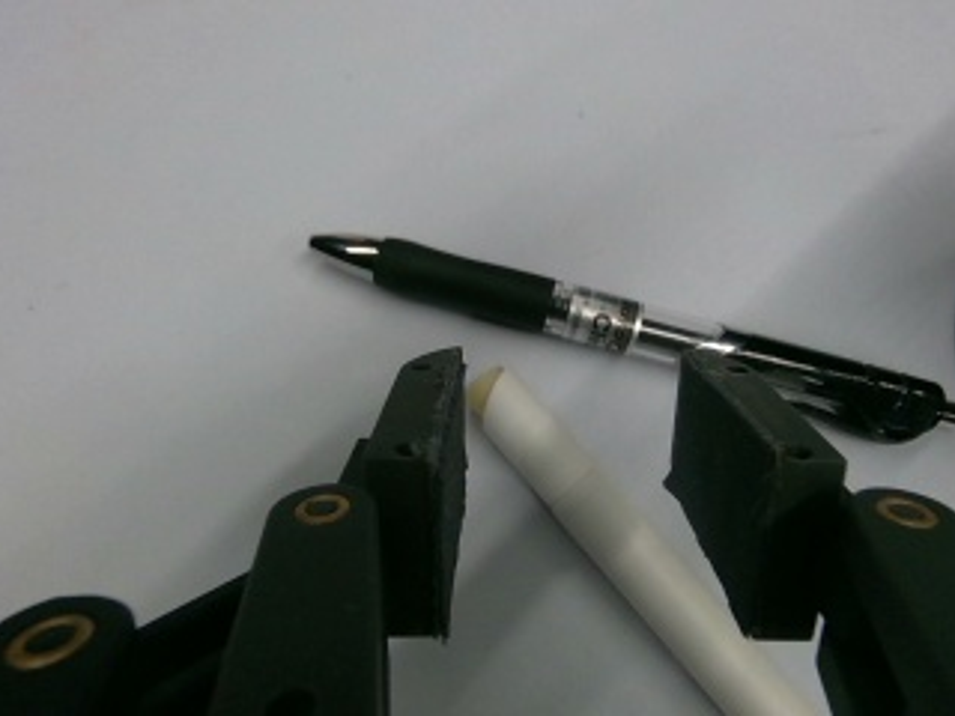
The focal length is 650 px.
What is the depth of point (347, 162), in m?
0.156
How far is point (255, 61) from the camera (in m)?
0.164
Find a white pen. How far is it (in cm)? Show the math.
Location: (616, 529)
Opposite edges: (607, 578), (657, 535)
Size in the image = √((657 − 607)² + (578 − 535)²) = 66 px
True size ≈ 1.2 cm
Depth = focal length × true size / size in the image = 650 × 1.2 / 66 = 11.8 cm
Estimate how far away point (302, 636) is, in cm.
5.2
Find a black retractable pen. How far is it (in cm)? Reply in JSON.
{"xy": [601, 317], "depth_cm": 13.6}
